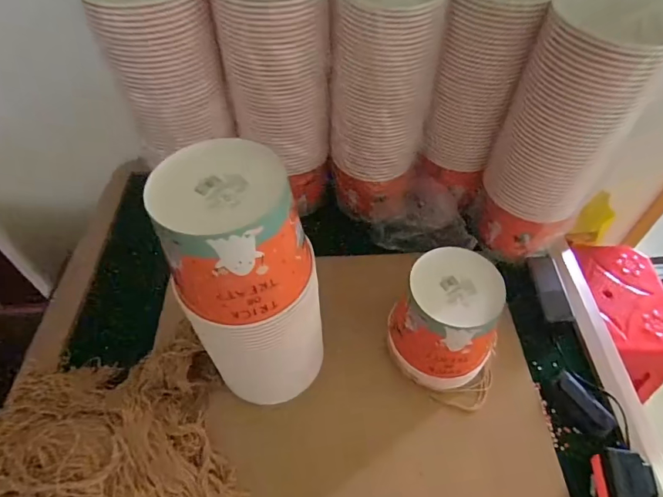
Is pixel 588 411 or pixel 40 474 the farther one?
pixel 588 411

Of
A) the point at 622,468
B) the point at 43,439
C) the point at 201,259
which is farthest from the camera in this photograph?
the point at 43,439

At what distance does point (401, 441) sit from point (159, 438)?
1.085 feet

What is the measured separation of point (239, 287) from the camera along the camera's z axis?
0.431 metres

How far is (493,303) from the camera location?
0.582 m

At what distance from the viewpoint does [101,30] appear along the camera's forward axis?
0.601 m

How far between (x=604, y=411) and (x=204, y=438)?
0.582 meters

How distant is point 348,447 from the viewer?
2.119 feet

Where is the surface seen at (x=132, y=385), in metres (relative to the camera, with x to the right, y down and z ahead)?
(-0.273, 0.189, 0.630)

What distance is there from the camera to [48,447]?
0.587 meters

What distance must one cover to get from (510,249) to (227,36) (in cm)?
57.6

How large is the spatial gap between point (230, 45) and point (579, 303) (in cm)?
70.4

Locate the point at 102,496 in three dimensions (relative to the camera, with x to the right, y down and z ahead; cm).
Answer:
(-27.3, 29.8, 55.1)

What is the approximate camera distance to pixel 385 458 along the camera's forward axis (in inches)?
24.79

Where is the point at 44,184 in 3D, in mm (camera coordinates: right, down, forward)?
(-802, -181, 1287)

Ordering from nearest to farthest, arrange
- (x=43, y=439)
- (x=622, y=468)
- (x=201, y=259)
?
(x=201, y=259)
(x=622, y=468)
(x=43, y=439)

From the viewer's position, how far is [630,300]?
37.95 inches

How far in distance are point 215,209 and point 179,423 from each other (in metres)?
0.361

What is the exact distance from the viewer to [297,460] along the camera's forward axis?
2.093 ft

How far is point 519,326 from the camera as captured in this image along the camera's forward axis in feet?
2.427

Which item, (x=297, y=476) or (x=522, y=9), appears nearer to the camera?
(x=522, y=9)

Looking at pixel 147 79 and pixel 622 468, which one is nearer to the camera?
pixel 622 468

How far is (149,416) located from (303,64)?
0.542 m
